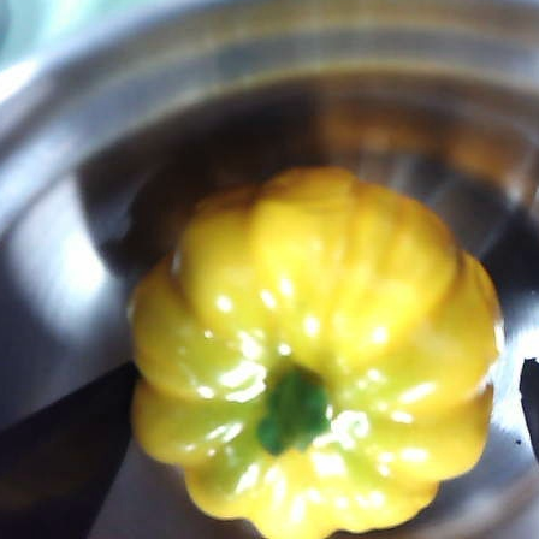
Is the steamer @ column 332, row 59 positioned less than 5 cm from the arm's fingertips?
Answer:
No.
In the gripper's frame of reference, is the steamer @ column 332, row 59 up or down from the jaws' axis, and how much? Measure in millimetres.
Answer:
up by 67
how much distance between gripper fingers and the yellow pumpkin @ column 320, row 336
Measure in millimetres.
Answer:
33
